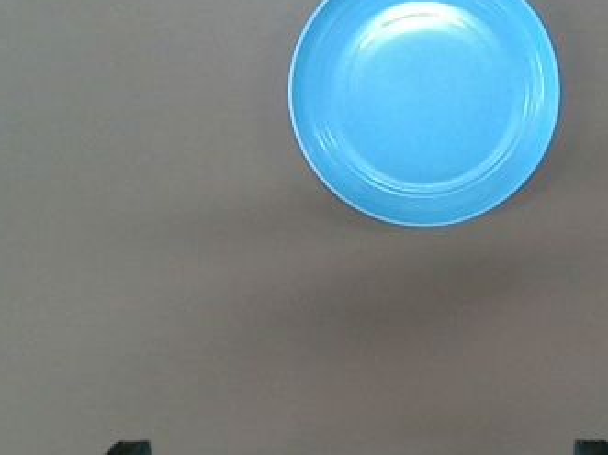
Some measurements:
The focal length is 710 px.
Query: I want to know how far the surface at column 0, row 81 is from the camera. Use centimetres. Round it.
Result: Its depth is about 57 centimetres.
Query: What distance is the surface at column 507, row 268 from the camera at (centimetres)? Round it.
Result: Somewhere near 56 centimetres.
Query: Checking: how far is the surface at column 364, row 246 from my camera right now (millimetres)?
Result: The camera is 570 millimetres from the surface at column 364, row 246.
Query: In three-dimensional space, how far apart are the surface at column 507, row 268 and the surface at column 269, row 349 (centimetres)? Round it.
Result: I'd say 21 centimetres.
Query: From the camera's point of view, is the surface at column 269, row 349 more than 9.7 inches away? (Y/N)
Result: Y
